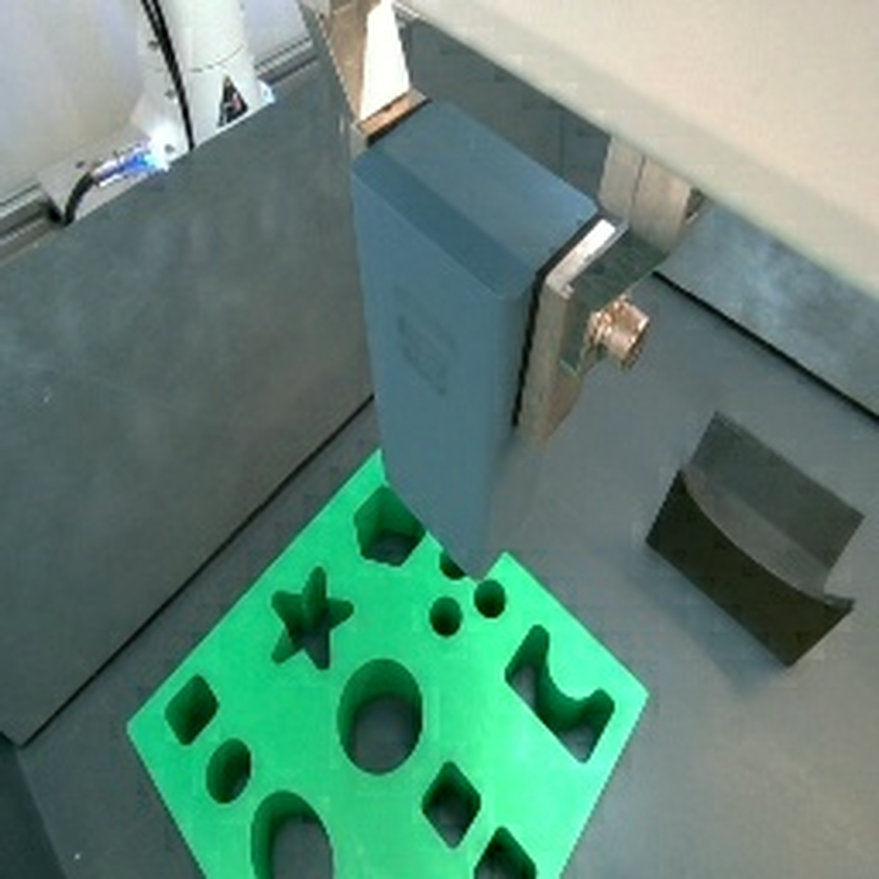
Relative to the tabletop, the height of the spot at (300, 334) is seven centimetres.
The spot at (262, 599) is five centimetres above the tabletop.
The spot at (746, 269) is five centimetres above the tabletop.
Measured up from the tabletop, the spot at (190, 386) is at eight centimetres.
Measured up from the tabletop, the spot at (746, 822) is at zero centimetres.
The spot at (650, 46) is thirty-five centimetres above the tabletop.
